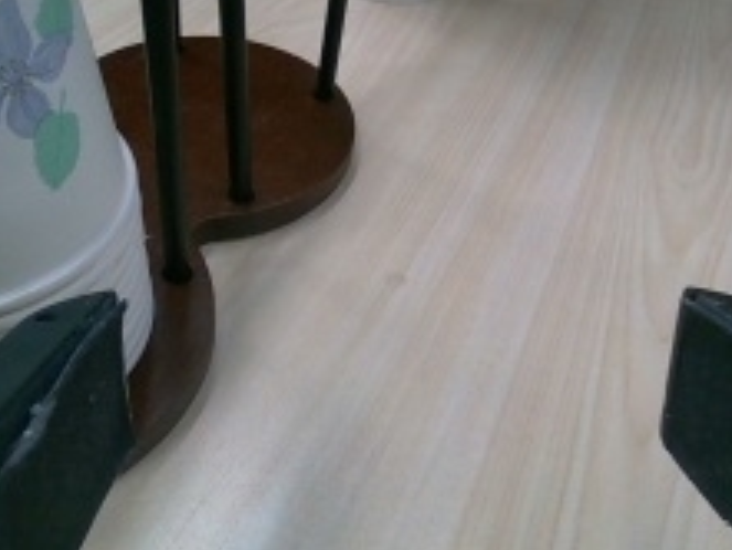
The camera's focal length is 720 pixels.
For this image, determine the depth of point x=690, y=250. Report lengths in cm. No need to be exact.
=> 25 cm.
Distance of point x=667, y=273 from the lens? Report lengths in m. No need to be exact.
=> 0.24 m.
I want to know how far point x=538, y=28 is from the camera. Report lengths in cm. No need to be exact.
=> 35 cm.
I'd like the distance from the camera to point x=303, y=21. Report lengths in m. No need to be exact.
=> 0.33 m.
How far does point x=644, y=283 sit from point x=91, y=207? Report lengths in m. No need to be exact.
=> 0.17 m.
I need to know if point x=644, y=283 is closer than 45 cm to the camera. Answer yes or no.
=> Yes.
